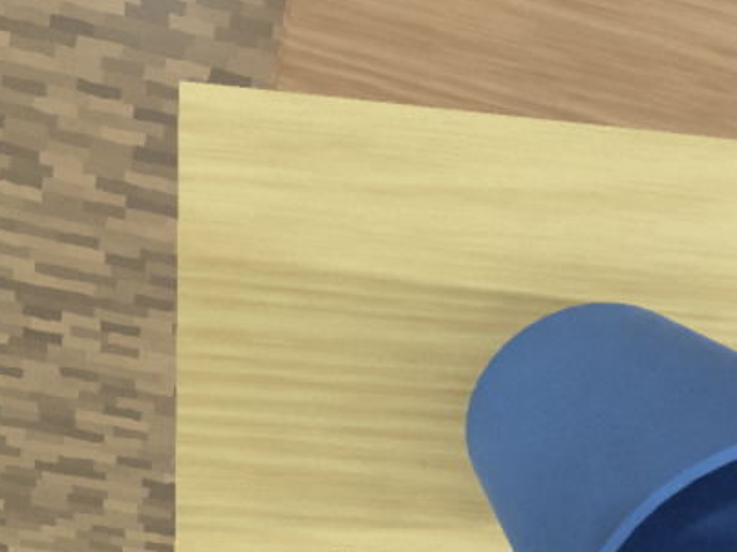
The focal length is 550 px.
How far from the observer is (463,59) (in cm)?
17.0

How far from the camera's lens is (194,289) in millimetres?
176

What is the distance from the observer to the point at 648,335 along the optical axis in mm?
156

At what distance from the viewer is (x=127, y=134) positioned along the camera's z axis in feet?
2.935

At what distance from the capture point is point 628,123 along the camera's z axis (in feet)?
0.584

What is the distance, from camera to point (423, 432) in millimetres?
194

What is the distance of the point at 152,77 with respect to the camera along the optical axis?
88.1 cm

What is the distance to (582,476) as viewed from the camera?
4.79 inches
